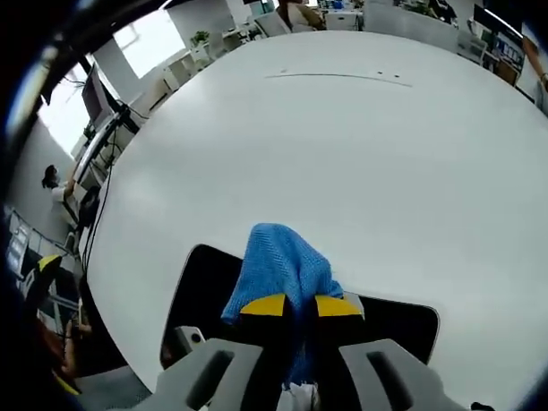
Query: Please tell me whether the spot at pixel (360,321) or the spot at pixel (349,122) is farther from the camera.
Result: The spot at pixel (349,122)
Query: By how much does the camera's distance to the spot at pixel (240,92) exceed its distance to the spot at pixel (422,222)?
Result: 20.2 cm
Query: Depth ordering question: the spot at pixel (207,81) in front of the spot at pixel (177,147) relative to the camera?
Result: Nope
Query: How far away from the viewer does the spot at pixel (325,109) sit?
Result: 22.7 cm
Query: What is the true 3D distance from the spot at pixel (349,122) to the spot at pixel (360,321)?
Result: 21.5 cm
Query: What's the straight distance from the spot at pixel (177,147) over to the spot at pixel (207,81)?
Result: 32.9 cm
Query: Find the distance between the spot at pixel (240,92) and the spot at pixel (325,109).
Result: 19.6 cm
